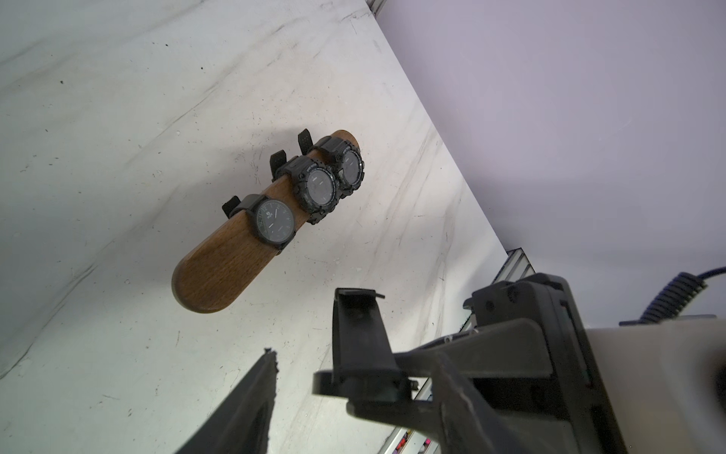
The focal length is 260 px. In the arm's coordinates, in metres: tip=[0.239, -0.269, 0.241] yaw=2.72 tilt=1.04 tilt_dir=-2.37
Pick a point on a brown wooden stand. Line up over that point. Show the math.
Brown wooden stand: at (220, 271)
Going straight down, the gripper lands at: (346, 367)
Gap right in the image ≈ -0.045 m
Gap up in the image ≈ 0.063 m
Image right, in the arm's axes = (cos(yaw), sin(yaw)) = (cos(2.72), sin(2.72)) = (-0.912, 0.409)
Image up, in the arm's axes = (-sin(yaw), cos(yaw)) = (-0.409, -0.912)
Move = gap right × image right + gap up × image up = -0.045 × (-0.912, 0.409) + 0.063 × (-0.409, -0.912) = (0.015, -0.076) m
Target = tip + move = (0.239, -0.269) + (0.015, -0.076) = (0.254, -0.345) m
Length of the move = √(0.015² + (-0.076)²) = 0.077 m
Lined up before the move (within 0.02 m)? 0.077 ≥ 0.02, so no
